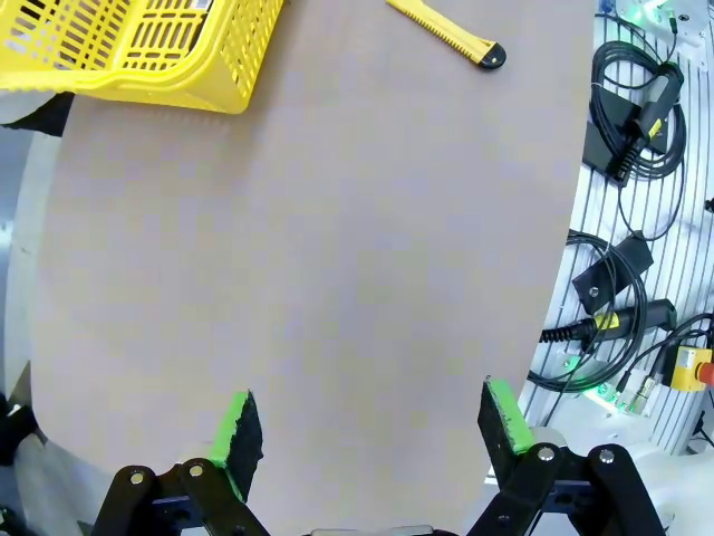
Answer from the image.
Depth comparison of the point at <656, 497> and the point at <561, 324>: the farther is the point at <561, 324>.
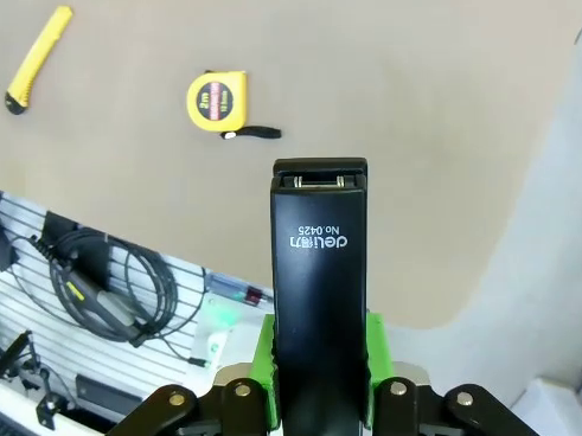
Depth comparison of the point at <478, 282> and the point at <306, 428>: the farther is the point at <478, 282>.
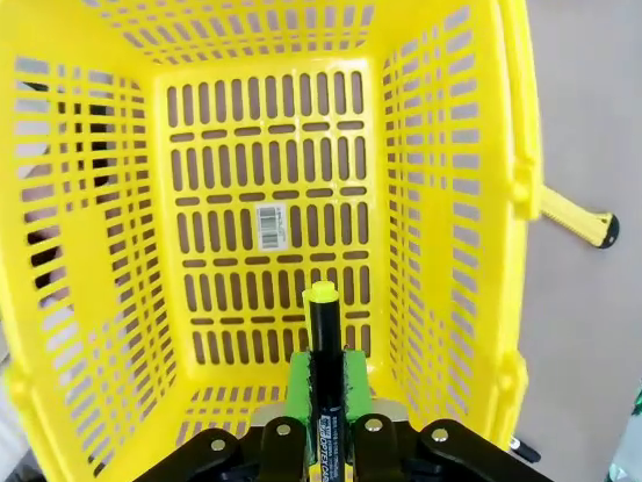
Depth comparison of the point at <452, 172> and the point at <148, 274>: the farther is the point at <148, 274>.
